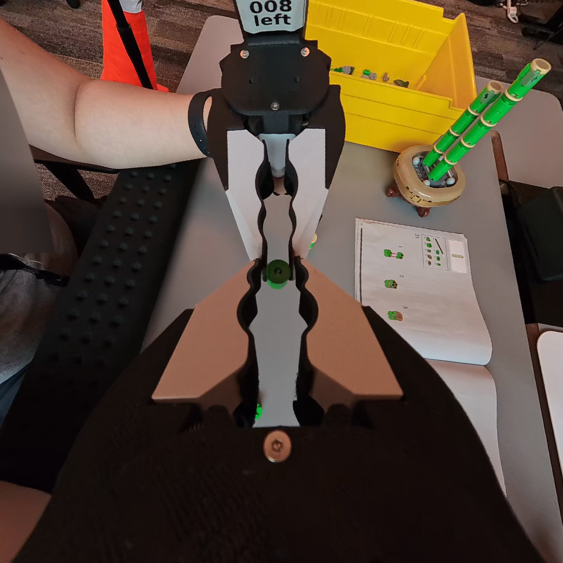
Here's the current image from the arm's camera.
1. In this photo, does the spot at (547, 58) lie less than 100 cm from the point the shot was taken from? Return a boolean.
False
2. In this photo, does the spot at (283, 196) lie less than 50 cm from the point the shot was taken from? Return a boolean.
True
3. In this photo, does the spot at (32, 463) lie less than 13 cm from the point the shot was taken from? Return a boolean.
False
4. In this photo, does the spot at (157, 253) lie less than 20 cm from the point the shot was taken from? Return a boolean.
False
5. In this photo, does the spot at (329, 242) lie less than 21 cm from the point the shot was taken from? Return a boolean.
False
